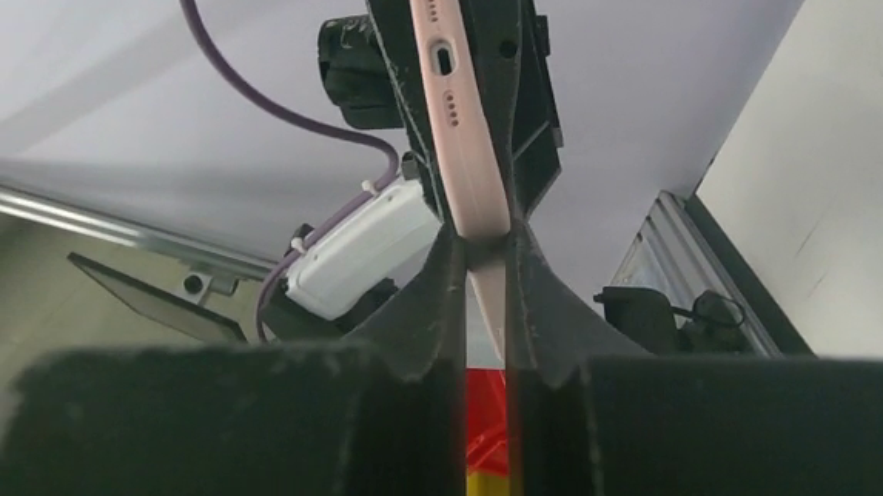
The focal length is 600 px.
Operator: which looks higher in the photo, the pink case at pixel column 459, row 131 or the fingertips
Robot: the pink case at pixel column 459, row 131
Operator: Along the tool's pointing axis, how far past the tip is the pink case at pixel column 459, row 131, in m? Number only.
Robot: 0.016
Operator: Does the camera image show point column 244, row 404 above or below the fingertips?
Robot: below
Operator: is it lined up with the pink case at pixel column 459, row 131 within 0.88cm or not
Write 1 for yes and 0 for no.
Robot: 0
